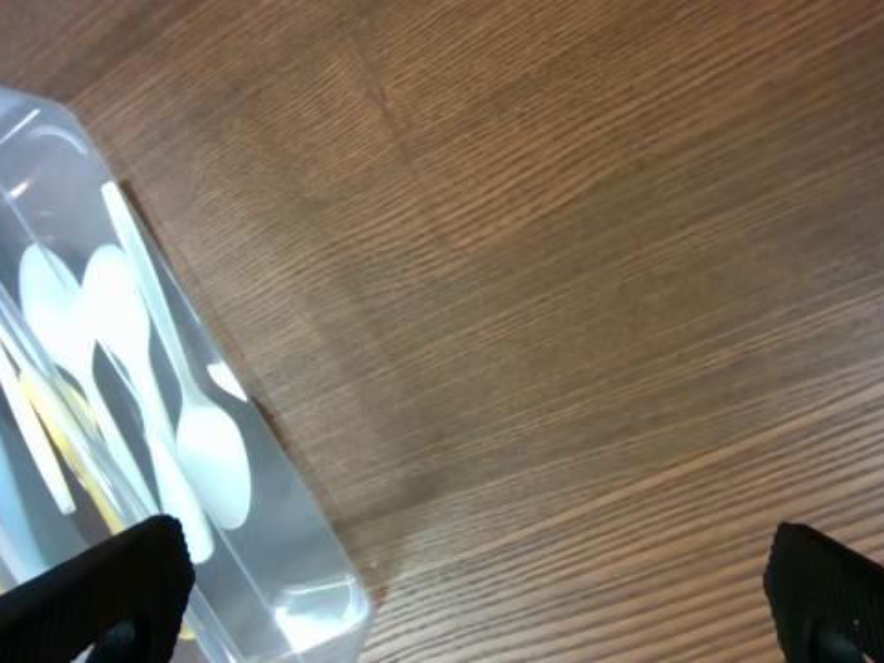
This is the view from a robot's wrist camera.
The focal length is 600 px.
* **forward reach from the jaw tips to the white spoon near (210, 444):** 16.4 cm.
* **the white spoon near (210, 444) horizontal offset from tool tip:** Left: 12.9 cm.
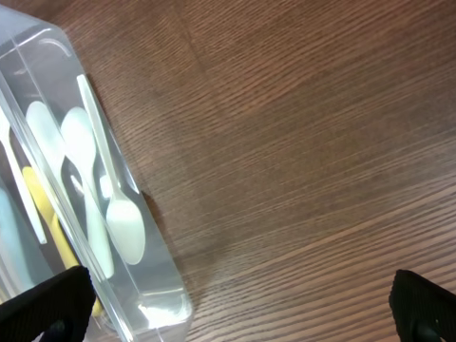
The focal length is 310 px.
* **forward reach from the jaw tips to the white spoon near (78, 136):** 18.7 cm.
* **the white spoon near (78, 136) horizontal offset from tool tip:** Left: 14.6 cm.
